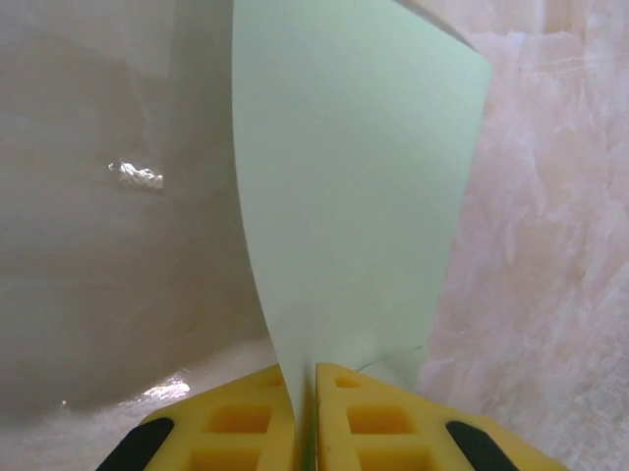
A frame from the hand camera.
The estimated depth of the surface at 500,293 from the camera is 17.2cm.
The estimated depth of the surface at 363,29 from the camera is 9.6cm.
The estimated depth of the surface at 478,294 from the camera is 16.1cm.
The estimated depth of the surface at 437,421 from the camera is 6.3cm.
The estimated depth of the surface at 111,113 from the camera is 7.2cm.
The estimated depth of the surface at 354,329 from the camera is 12.3cm.
In the real scene, the surface at 437,421 and the surface at 500,293 are separated by 12.7cm, point to point.
The photo places the surface at 93,266 at a depth of 7.8cm.
